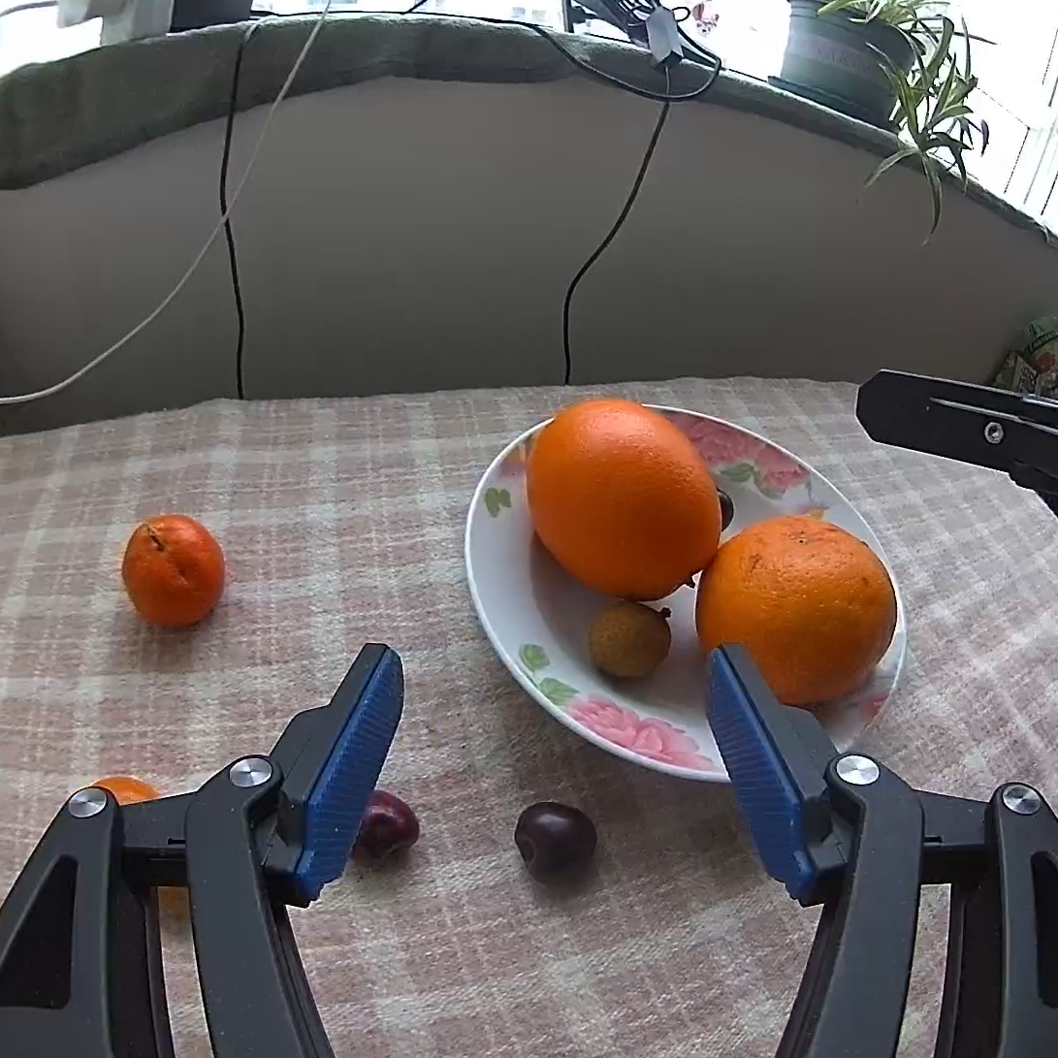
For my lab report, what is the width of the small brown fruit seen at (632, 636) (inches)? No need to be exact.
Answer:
Looks like 1 in.
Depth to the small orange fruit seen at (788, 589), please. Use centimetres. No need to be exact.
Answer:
About 17 cm.
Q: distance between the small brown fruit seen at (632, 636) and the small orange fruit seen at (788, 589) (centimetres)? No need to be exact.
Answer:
They're about 5 cm apart.
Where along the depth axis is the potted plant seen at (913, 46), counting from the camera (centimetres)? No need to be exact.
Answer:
The potted plant seen at (913, 46) sits about 29 cm away.
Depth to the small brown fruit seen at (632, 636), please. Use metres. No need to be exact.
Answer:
Its depth is about 0.19 m.
